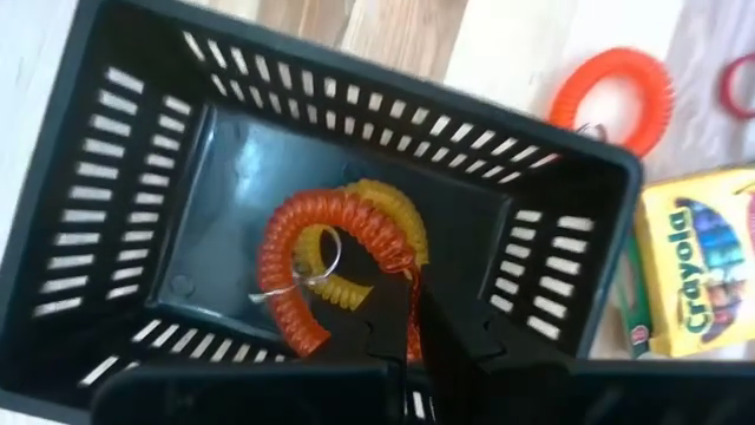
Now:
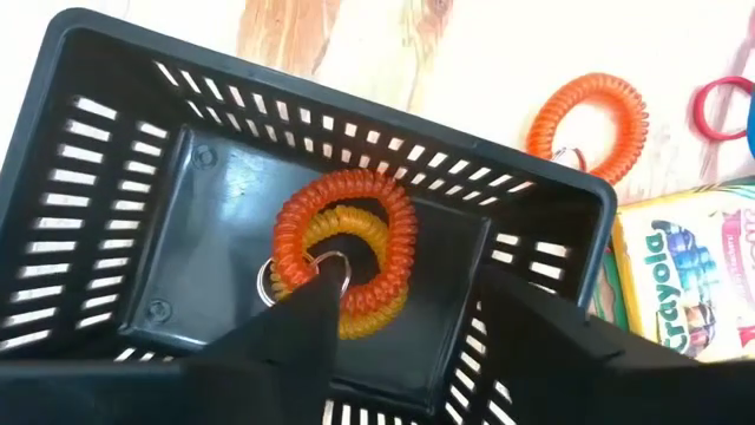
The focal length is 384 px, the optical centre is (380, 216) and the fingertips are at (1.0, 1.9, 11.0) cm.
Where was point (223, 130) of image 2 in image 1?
[245, 106]
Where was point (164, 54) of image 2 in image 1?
[192, 24]
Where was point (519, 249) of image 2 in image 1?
[541, 226]
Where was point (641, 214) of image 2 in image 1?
[664, 192]
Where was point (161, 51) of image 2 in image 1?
[189, 21]
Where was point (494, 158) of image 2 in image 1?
[519, 130]
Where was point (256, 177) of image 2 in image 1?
[276, 153]
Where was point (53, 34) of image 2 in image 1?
[87, 3]
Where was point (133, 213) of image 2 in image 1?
[158, 187]
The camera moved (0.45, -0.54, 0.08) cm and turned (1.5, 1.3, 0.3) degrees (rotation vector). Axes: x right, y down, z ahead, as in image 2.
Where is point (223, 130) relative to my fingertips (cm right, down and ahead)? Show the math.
In image 1: (245, 106)
Lens distortion: small
Without the rotation = (245, 106) rotated by (-1.5, -1.3, -0.3) degrees = (236, 117)
Shift in x = 236 - 223 = 13 px
Pixels from centre = 236 - 380 = -144 px
Depth = (focal length · move right - pixels from centre · move ahead) / shift = (384 · 0.45 - (-144) · 0.08) / 13 = (172.8 - (-11.52)) / 13 = 184.32 / 13 = 14.2 cm
Right of the camera = (x - centre x) · depth / focal length = (223 - 380) · 14.2 / 384 = -5.8 cm
Down from the camera = (y - centre y) · depth / focal length = (130 - 216) · 14.2 / 384 = -3.2 cm
Offset = (right, down, depth) - fingertips = (-5.8, -3.2, 14.2) - (1.0, 1.9, 11.0) = (-6.8, -5.1, 3.2) cm
Is that point where the fingertips would close? no
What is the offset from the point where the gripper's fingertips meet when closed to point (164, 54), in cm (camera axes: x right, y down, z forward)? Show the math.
In image 1: (192, 24)
Lens distortion: small
Without the rotation = (192, 24) rotated by (-1.5, -1.3, -0.3) degrees = (183, 35)
Shift in x = 183 - 164 = 19 px
Pixels from centre = 183 - 380 = -197 px
Depth = (focal length · move right - pixels from centre · move ahead) / shift = (384 · 0.45 - (-197) · 0.08) / 19 = (172.8 - (-15.76)) / 19 = 188.56 / 19 = 9.9 cm
Right of the camera = (x - centre x) · depth / focal length = (164 - 380) · 9.9 / 384 = -5.6 cm
Down from the camera = (y - centre y) · depth / focal length = (54 - 216) · 9.9 / 384 = -4.2 cm
Offset = (right, down, depth) - fingertips = (-5.6, -4.2, 9.9) - (1.0, 1.9, 11.0) = (-6.6, -6.1, -1.1) cm
Is that point where the fingertips would close? no
